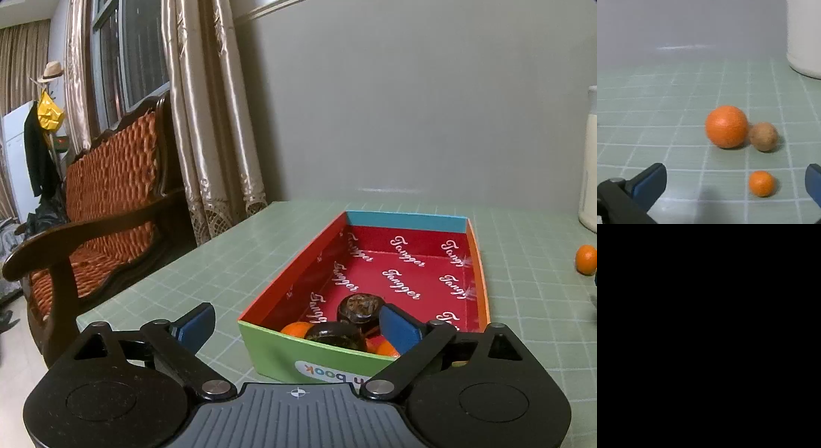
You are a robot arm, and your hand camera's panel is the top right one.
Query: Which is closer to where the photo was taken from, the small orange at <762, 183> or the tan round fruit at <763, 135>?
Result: small orange
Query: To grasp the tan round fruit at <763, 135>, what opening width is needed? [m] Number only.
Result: 0.029
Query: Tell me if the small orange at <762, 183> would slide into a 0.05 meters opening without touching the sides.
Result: yes
